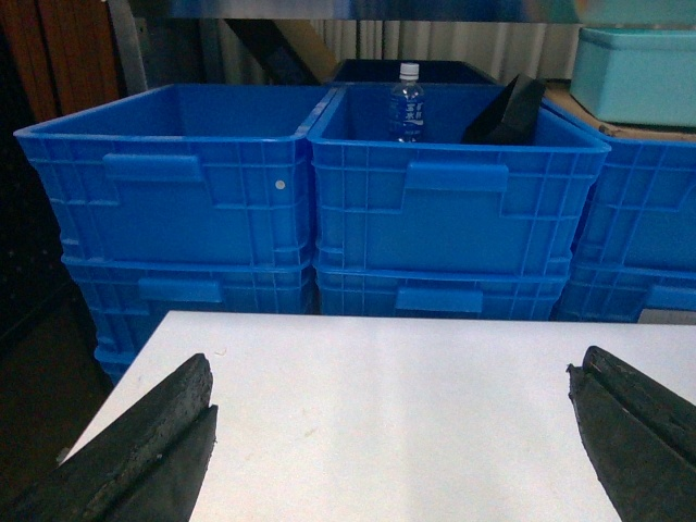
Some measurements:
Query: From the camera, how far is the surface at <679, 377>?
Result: around 45.5 cm
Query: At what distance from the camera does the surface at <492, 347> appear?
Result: around 49.2 cm
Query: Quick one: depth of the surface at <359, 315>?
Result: around 56.9 cm
